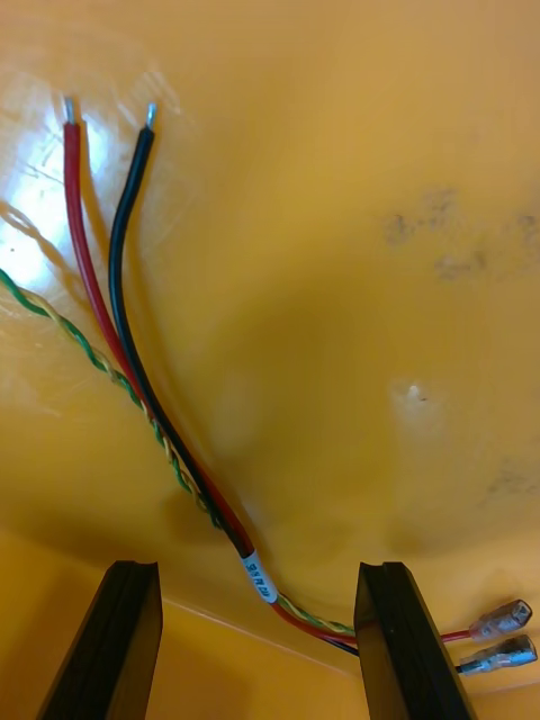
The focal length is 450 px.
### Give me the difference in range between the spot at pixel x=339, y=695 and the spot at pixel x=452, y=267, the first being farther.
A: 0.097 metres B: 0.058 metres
A

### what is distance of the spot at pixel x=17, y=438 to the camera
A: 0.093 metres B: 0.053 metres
A

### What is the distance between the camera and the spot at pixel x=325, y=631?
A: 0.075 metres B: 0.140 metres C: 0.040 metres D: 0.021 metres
B

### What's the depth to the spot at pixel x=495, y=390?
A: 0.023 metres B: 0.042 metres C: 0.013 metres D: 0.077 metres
D

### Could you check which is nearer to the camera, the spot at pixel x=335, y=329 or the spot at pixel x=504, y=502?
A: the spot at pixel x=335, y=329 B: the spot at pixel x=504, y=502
A

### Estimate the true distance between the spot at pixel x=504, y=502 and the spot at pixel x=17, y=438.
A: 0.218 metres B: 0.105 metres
B

